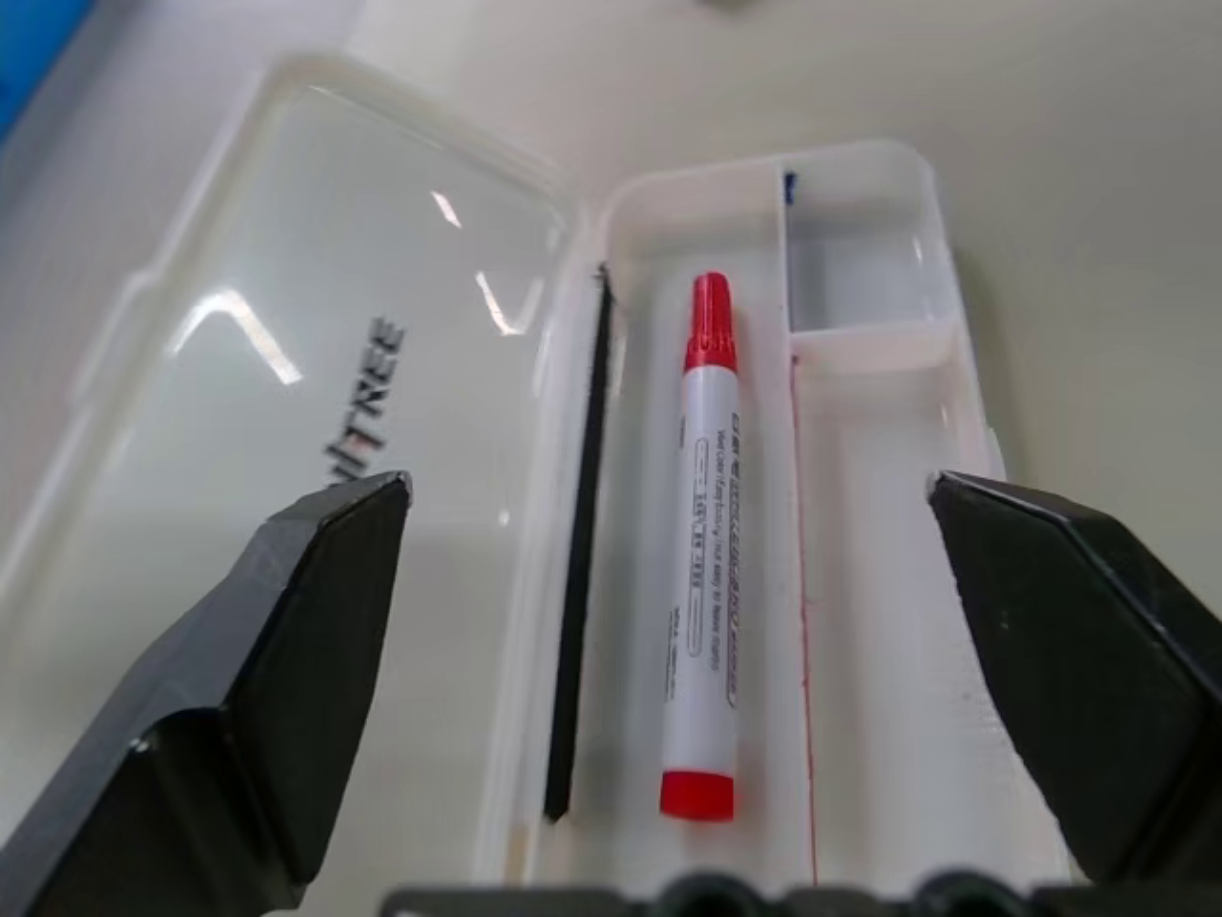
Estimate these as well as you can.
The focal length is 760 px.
Any idea how wide the marker is?
That'd be about 0.013 m.

